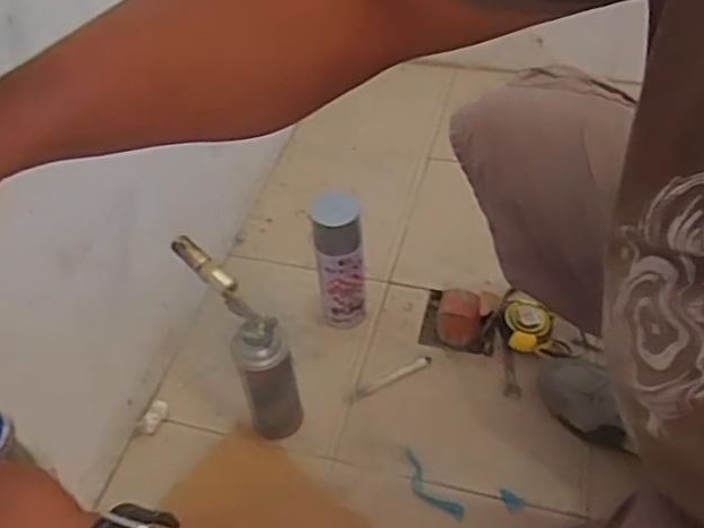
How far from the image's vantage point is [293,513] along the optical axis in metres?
0.822

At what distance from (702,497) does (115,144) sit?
36.6 cm

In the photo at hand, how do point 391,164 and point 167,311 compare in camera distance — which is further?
point 391,164

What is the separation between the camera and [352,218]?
2.831ft

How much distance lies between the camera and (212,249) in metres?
1.110

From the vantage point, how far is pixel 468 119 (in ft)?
2.427

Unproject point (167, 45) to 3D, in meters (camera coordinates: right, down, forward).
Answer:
(-0.097, -0.115, 0.365)

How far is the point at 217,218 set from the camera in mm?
1092

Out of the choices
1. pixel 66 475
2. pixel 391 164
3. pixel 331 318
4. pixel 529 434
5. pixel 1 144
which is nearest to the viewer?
pixel 1 144

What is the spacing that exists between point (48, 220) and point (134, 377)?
10.57 inches

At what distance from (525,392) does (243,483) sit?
0.375 m

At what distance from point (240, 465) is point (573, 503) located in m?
0.393

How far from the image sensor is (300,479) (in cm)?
84.9

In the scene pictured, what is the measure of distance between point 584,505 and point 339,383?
13.12 inches

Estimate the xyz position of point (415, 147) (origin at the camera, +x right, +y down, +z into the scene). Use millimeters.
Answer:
(113, -208, 1250)

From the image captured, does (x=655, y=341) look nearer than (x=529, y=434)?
Yes

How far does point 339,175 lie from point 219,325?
36.0 cm

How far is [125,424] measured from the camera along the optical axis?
0.876 meters

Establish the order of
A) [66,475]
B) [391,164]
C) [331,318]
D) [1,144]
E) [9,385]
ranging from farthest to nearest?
[391,164] > [331,318] > [66,475] > [9,385] > [1,144]

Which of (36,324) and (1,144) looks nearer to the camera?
(1,144)

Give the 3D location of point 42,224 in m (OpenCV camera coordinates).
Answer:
(-0.307, -0.039, 0.688)

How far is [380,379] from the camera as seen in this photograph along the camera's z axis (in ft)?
3.089

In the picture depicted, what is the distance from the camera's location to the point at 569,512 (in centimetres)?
80.2
